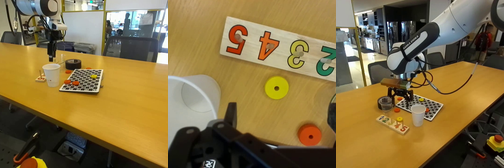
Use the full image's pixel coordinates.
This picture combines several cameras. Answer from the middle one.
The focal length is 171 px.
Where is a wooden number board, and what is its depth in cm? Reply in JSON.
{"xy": [284, 54], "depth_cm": 24.9}
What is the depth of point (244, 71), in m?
0.266
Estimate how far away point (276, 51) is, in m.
0.248
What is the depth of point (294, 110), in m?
0.280
